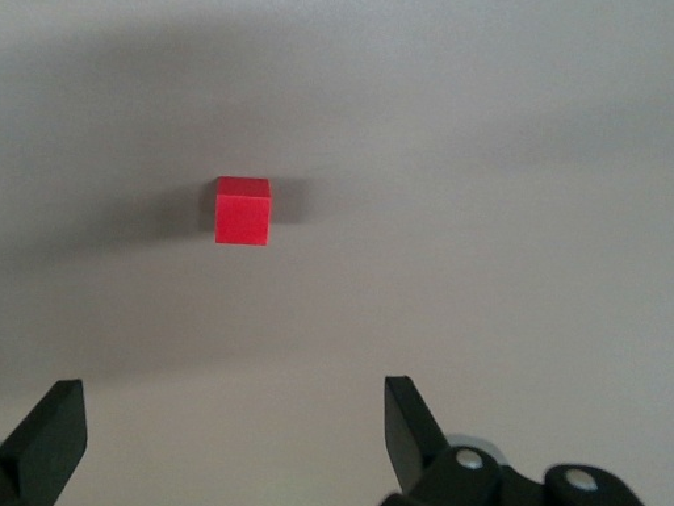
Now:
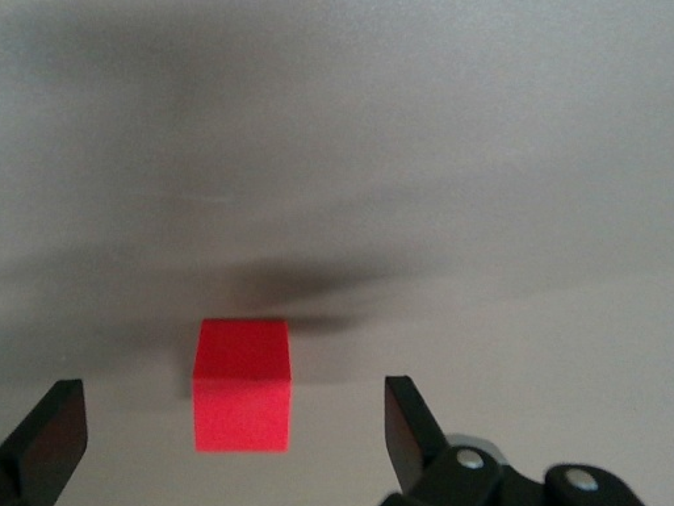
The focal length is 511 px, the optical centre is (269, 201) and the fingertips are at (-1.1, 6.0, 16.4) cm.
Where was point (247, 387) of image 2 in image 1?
[246, 200]
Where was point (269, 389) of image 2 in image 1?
[259, 202]
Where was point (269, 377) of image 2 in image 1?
[259, 196]
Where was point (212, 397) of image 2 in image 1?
[226, 206]
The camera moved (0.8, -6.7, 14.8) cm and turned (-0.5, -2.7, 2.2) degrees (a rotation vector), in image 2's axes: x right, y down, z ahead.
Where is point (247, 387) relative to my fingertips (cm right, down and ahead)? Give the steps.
In image 1: (246, 200)
Lens distortion: small
Without the rotation = (246, 200) rotated by (0.5, 2.7, -2.2) degrees = (270, 196)
Parallax in y = 196 - 387 = -191 px
Pixels from centre = 196 - 201 = -5 px
Depth = (focal length * move down - pixels from centre * move ahead) / parallax = (511 * (-6.7) - (-5) * 14.8) / (-191) = (-3423.7 - (-74)) / (-191) = -3349.7 / (-191) = 17.5 cm
Right of the camera = (x - centre x) * depth / focal length = (247 - 269) * 17.5 / 511 = -0.8 cm
Down from the camera = (y - centre y) * depth / focal length = (387 - 201) * 17.5 / 511 = 6.4 cm
Offset = (right, down, depth) - fingertips = (-0.8, 6.4, 17.5) - (-1.1, 6.0, 16.4) = (0.3, 0.4, 1.1) cm
If I closed now, would that point be between the fingertips? maybe
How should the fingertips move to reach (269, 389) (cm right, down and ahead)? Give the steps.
In image 1: (259, 202)
Lens distortion: small
Without the rotation = (259, 202) rotated by (0.5, 2.7, -2.2) degrees = (283, 197)
Parallax in y = 197 - 389 = -192 px
Pixels from centre = 197 - 201 = -4 px
Depth = (focal length * move down - pixels from centre * move ahead) / parallax = (511 * (-6.7) - (-4) * 14.8) / (-192) = (-3423.7 - (-59.2)) / (-192) = -3364.5 / (-192) = 17.5 cm
Right of the camera = (x - centre x) * depth / focal length = (269 - 269) * 17.5 / 511 = 0.0 cm
Down from the camera = (y - centre y) * depth / focal length = (389 - 201) * 17.5 / 511 = 6.4 cm
Offset = (right, down, depth) - fingertips = (0.0, 6.4, 17.5) - (-1.1, 6.0, 16.4) = (1.1, 0.4, 1.1) cm
If I closed now, would that point be between the fingertips? maybe
